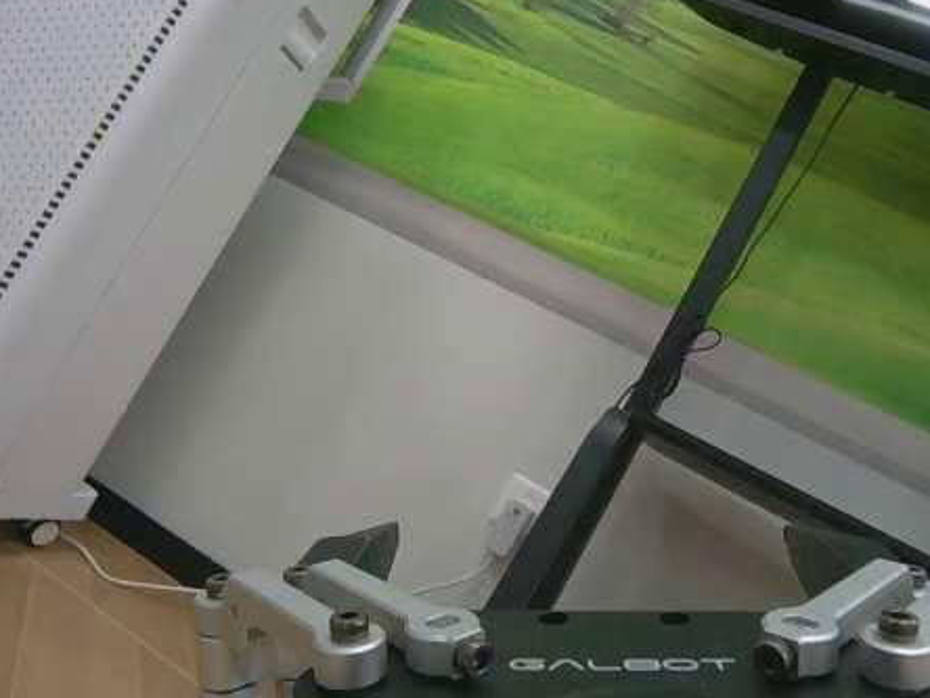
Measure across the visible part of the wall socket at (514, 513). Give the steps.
Physical span ≈ 12.4 cm
Opposite edges: (492, 554), (532, 482)
Span in pixels = sqrt((532 - 492)^2 + (554 - 482)^2) = 82 px
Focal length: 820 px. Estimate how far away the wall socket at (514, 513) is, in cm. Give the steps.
Depth = focal length * physical span / span in pixels = 820 * 12.4 / 82 = 124.0 cm
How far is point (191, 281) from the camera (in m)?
1.210
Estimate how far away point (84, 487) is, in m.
1.215
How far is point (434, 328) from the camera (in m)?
1.373
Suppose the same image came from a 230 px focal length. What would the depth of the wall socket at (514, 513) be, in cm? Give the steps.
Depth = focal length * physical span / span in pixels = 230 * 12.4 / 82 = 34.8 cm
